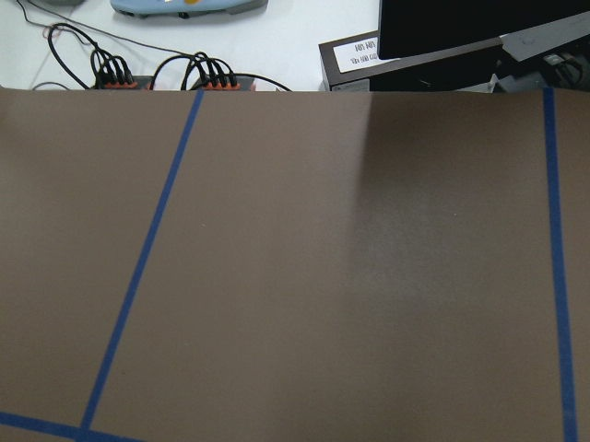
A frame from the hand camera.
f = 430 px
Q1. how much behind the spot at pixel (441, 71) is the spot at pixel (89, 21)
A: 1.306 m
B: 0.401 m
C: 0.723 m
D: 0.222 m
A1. D

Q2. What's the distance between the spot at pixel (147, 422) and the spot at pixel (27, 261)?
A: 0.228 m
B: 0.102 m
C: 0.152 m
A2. A

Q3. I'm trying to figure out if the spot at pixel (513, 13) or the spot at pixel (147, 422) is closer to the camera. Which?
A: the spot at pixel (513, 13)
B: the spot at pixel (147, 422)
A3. B

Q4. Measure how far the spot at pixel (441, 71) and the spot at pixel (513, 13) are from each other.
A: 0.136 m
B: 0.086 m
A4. A

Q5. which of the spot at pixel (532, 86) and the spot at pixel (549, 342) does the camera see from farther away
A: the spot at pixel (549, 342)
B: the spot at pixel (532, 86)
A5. B

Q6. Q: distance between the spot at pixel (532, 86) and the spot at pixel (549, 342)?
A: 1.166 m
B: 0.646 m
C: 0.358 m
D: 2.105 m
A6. C

